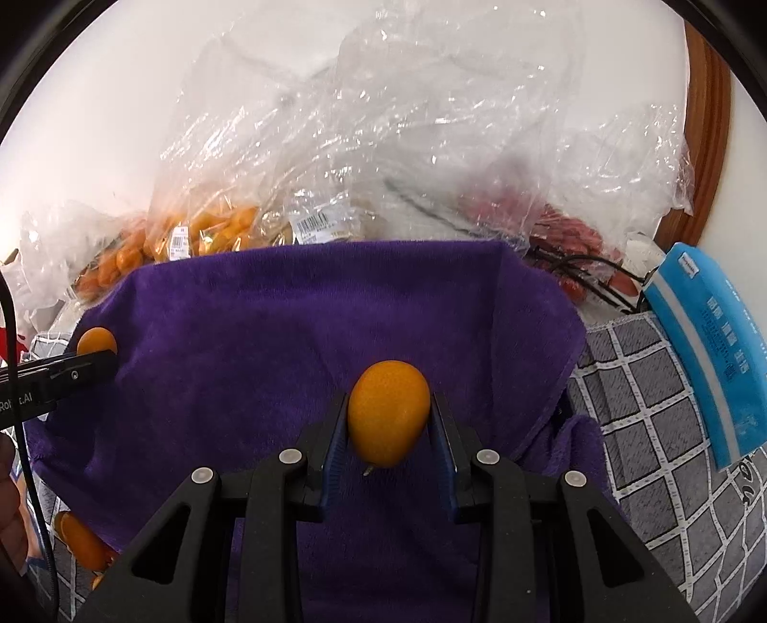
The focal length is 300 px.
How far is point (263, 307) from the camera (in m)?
0.196
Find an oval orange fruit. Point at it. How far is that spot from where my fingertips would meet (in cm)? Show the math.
Where the fingertips would meet: pixel (391, 407), depth ≈ 12.9 cm
Oval orange fruit: pixel (389, 401), depth ≈ 10.1 cm
Ahead = object depth − fingertip depth = 10.1 − 12.9 = -2.8 cm
Right of the fingertips ≈ -0.1 cm
Down from the fingertips ≈ -1.0 cm
Distance = √(ahead² + right² + down²) = √((-2.8)² + (-0.1)² + (-1.0)²) = 3.0 cm
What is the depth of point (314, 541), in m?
0.099
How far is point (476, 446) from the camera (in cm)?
8.2
